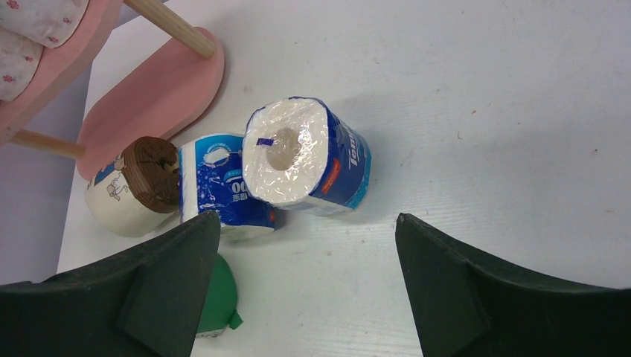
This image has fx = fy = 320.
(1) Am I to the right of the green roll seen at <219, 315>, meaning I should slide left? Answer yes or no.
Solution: yes
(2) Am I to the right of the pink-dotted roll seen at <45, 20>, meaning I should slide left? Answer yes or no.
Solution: yes
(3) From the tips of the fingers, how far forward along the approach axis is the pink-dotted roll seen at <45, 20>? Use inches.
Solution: 11 in ahead.
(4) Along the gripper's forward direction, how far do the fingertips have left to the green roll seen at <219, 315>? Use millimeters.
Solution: 44 mm ahead.
